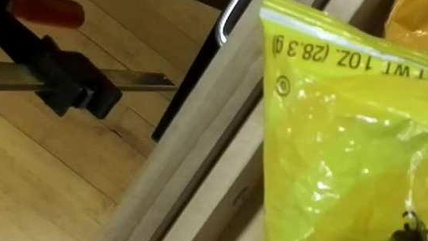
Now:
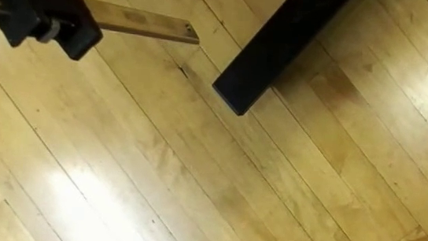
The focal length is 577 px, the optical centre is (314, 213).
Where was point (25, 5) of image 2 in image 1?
[67, 80]
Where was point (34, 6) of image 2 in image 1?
[74, 79]
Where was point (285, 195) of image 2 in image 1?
hidden
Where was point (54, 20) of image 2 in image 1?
[88, 88]
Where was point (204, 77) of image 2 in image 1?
[139, 133]
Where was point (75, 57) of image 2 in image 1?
[103, 116]
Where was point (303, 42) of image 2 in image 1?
hidden
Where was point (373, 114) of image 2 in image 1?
hidden
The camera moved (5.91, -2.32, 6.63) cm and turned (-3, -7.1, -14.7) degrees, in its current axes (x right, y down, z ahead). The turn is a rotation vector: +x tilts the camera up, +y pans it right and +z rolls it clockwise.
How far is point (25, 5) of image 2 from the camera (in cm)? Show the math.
Match in image 1: (67, 80)
Lens distortion: small
Corrected for the turn = (67, 80) rotated by (3, 7.1, 14.7) degrees = (188, 6)
Parallax in x = 188 - 25 = 163 px
Pixels from centre = 188 - 314 = -126 px
Depth = (focal length * move right - pixels from centre * move ahead) / parallax = (577 * 5.91 - (-126) * 6.63) / 163 = (3410.07 - (-835.38)) / 163 = 4245.45 / 163 = 26.0 cm
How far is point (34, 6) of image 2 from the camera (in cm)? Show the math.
Match in image 1: (74, 79)
Lens distortion: small
Corrected for the turn = (74, 79) rotated by (3, 7.1, 14.7) degrees = (194, 6)
Parallax in x = 194 - 34 = 160 px
Pixels from centre = 194 - 314 = -120 px
Depth = (focal length * move right - pixels from centre * move ahead) / parallax = (577 * 5.91 - (-120) * 6.63) / 160 = (3410.07 - (-795.6)) / 160 = 4205.67 / 160 = 26.3 cm
